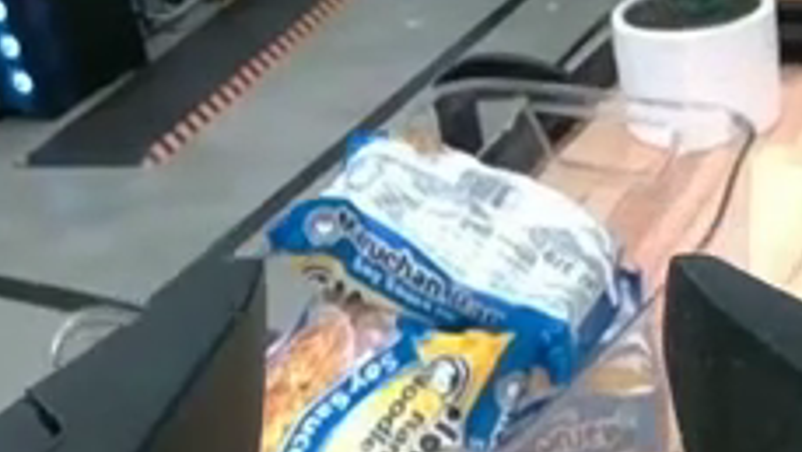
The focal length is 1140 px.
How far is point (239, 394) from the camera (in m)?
0.091
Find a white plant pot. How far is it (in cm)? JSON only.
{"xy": [702, 68], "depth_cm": 67.1}
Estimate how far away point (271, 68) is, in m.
3.465
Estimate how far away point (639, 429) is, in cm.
44.4
